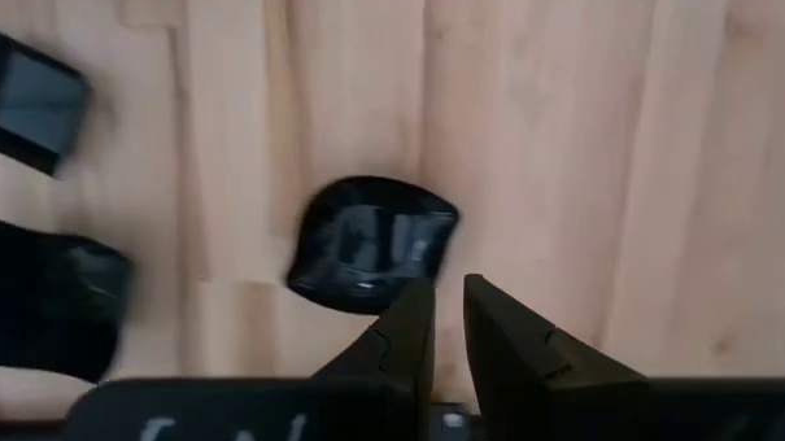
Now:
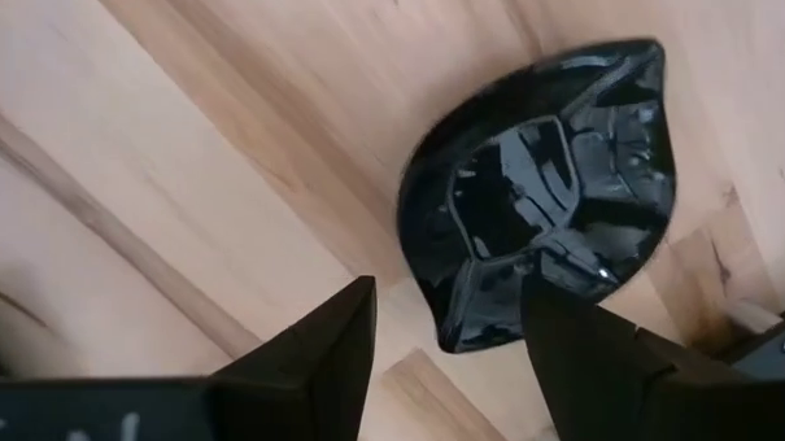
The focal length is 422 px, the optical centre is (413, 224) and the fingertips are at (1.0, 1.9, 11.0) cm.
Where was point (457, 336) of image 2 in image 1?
[295, 282]
